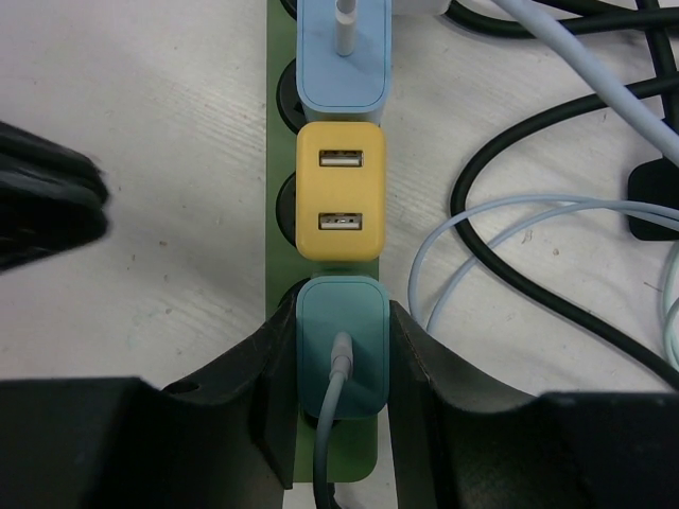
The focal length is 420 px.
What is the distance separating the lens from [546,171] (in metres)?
0.19

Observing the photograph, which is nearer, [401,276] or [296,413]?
[296,413]

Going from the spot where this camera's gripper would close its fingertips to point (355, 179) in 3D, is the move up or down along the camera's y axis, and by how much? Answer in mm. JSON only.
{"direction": "up", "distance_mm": 41}

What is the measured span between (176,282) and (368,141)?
0.13 metres

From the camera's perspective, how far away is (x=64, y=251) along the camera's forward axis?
0.08 metres

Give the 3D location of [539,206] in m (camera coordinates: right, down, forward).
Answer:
(0.088, -0.025, 0.192)

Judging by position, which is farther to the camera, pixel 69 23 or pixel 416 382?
pixel 69 23

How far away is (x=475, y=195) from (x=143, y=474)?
6.99 inches

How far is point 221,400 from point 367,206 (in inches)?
2.77

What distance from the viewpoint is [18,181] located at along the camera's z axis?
69mm

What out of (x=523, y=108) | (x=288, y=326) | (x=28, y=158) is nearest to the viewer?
(x=28, y=158)

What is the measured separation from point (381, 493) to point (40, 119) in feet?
0.79

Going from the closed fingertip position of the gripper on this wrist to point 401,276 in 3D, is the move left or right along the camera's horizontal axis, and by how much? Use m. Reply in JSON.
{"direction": "right", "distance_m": 0.026}

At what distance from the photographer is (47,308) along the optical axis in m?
0.20

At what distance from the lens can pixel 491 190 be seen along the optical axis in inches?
7.56

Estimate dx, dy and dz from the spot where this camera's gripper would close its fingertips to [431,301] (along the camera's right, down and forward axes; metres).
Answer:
(0.040, 0.001, 0.044)

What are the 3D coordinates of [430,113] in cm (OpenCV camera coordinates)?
(3.8, -6.8, 19.2)

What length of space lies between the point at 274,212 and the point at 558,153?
0.13 meters

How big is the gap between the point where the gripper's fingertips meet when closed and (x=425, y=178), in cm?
8.0

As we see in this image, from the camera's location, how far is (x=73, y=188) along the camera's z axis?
3.06 inches

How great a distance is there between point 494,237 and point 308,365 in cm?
11.3

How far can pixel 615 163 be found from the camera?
191mm

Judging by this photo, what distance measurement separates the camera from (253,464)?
2.85 inches

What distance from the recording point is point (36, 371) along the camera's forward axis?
19.9cm

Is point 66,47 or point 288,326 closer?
point 288,326

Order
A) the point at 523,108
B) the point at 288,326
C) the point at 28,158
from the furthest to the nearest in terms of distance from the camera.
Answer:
the point at 523,108, the point at 288,326, the point at 28,158

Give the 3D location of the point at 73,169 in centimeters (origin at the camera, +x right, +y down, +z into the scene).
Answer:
(-5.4, -1.8, 8.1)
